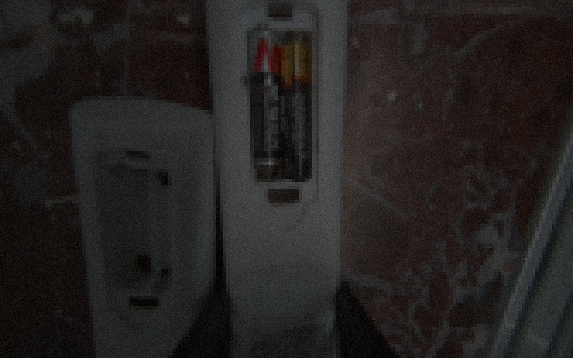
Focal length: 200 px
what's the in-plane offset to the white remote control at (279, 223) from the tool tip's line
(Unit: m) 0.001 to the left; 0.039 up
